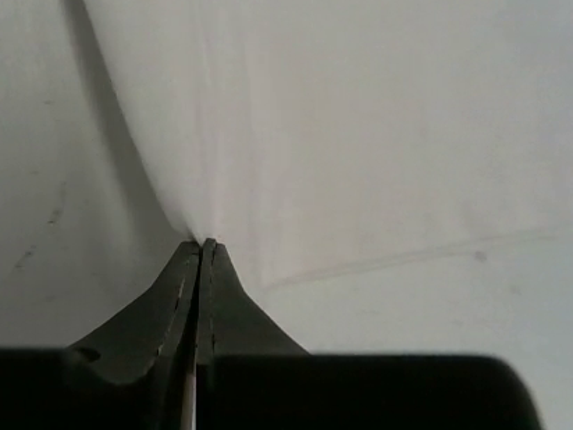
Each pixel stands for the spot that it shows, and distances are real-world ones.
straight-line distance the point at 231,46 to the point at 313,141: 4.3 centimeters.
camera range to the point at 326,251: 20.4 centimeters.
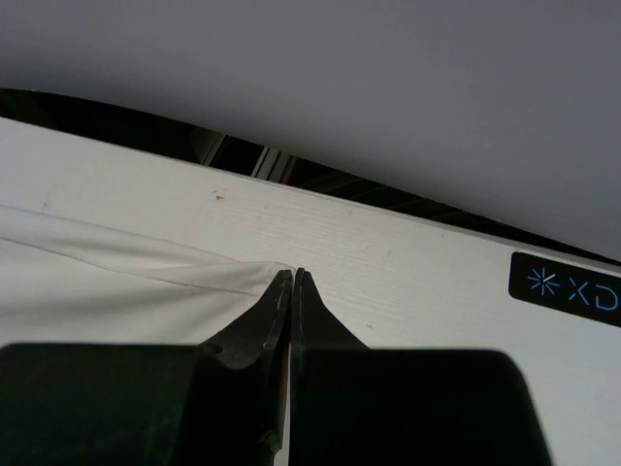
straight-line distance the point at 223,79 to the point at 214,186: 7.7 centimeters.
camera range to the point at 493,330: 23.1 centimeters.
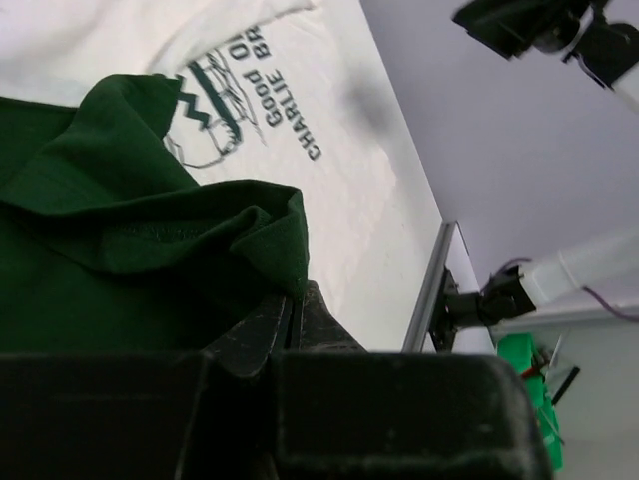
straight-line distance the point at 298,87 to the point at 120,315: 33.8 centimeters.
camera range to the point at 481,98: 78.2 centimeters.
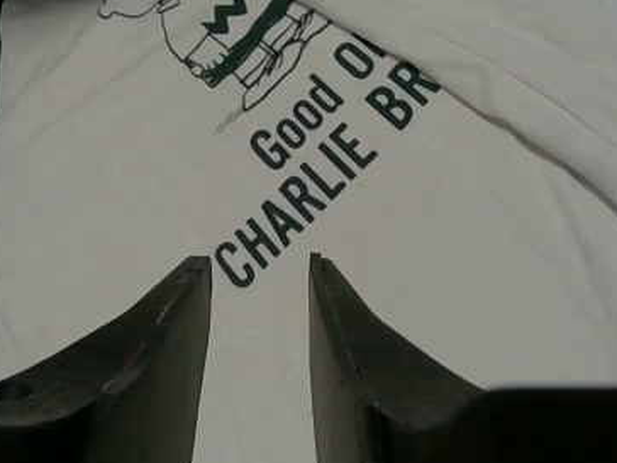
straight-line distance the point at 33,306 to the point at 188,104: 16.1 centimeters.
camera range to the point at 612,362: 27.2 centimeters.
